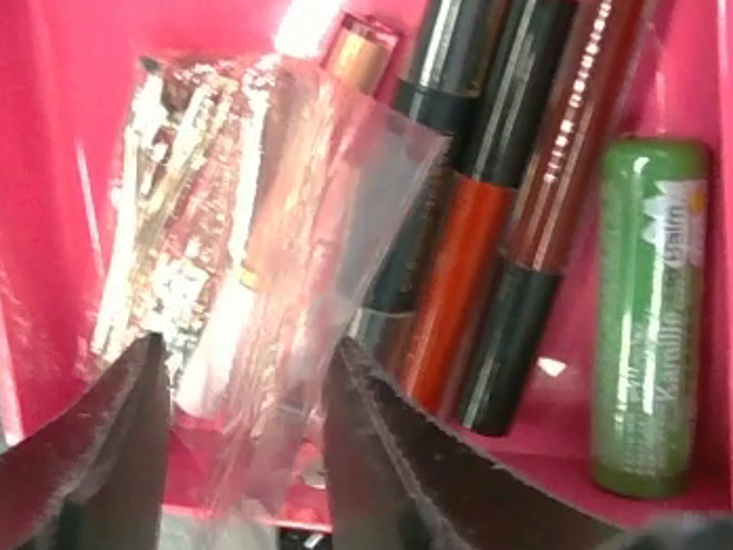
Prompt: Point (572, 326) or point (154, 427): which one is farther away from the camera?
Response: point (572, 326)

Prompt: Ranking point (217, 263) and point (568, 213) by distance from the camera, which comes out farther?
Response: point (217, 263)

Prompt: How far is point (626, 351) from where the picture was taken (centimeters)? Just the number.
Response: 18.0

Prompt: Which one is less deep in the scene, point (106, 5) or point (454, 204)?
Response: point (454, 204)

Prompt: Measure how far point (454, 204) and point (572, 326) are from each other. [centimeters] Just the number.
Response: 3.5

Prompt: what's the real distance point (217, 263) to point (106, 5)
[centimeters] Just the number.
Response: 7.3

